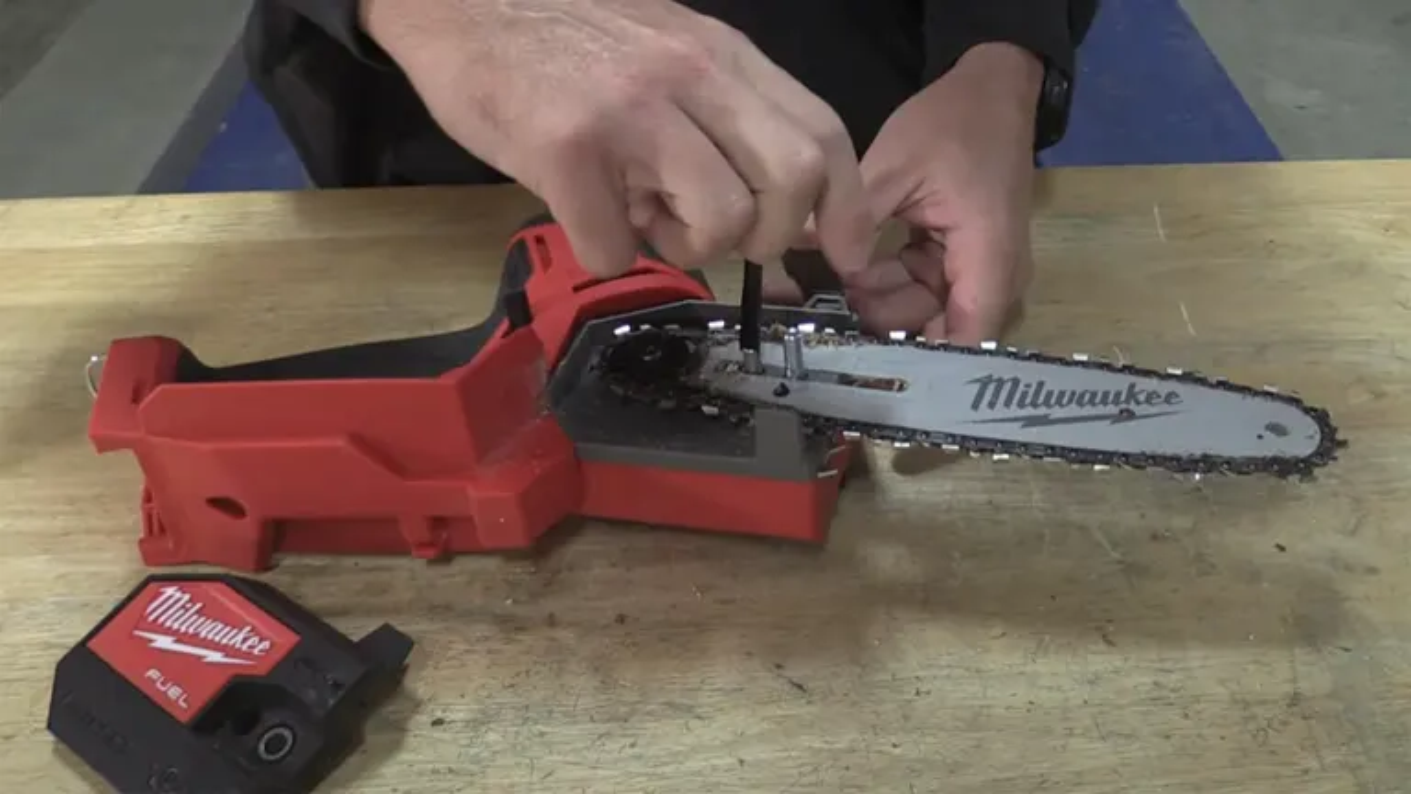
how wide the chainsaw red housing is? 3.9 in.
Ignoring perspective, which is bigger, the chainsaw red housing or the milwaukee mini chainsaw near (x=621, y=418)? The milwaukee mini chainsaw.
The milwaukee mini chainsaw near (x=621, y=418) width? 3.8 in.
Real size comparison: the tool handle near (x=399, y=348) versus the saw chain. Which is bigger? The saw chain.
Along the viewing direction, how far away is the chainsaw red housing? 24.9 in.
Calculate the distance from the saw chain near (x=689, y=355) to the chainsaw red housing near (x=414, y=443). 3.5 in.
